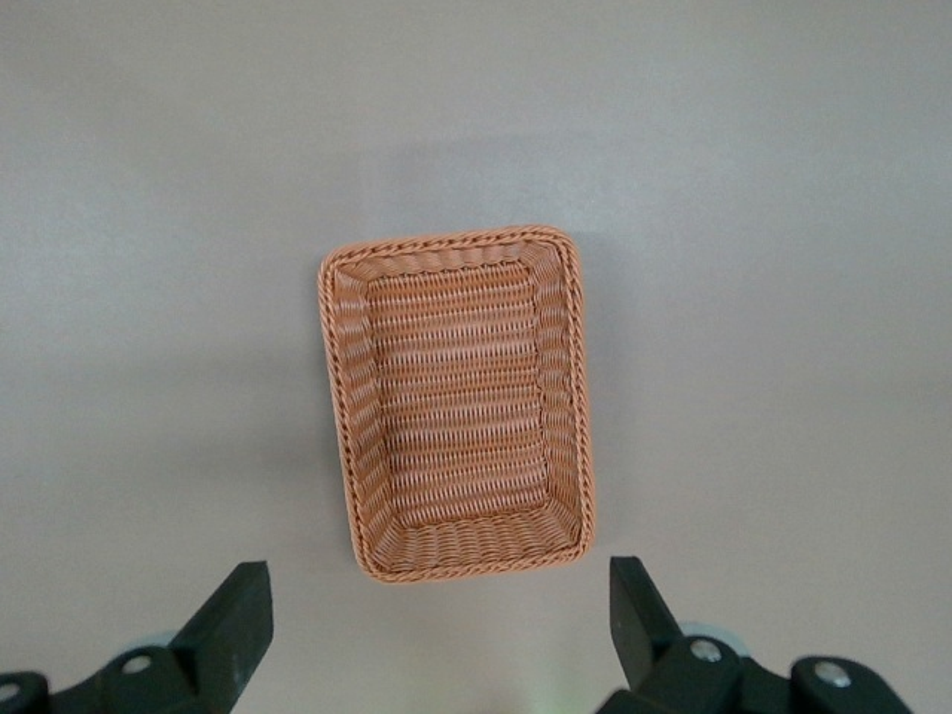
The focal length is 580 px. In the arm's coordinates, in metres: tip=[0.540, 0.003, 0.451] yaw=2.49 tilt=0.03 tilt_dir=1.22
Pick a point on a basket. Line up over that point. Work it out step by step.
Basket: at (454, 345)
Going straight down, the gripper lands at: (460, 353)
Error right in the image ≈ -0.006 m
Error up in the image ≈ 0.008 m
Image right, in the arm's axes = (cos(yaw), sin(yaw)) = (cos(2.49), sin(2.49)) = (-0.795, 0.606)
Image up, in the arm's axes = (-sin(yaw), cos(yaw)) = (-0.606, -0.795)
Move = error right * image right + error up * image up = -0.006 * (-0.795, 0.606) + 0.008 * (-0.606, -0.795) = (0.000, -0.010) m
New position = tip + move = (0.540, 0.003) + (0.000, -0.010) = (0.540, -0.007) m
Length of the move = sqrt(0.000^2 + (-0.010)^2) = 0.010 m
Lined up already (within 0.02 m)? 0.010 < 0.02, so yes
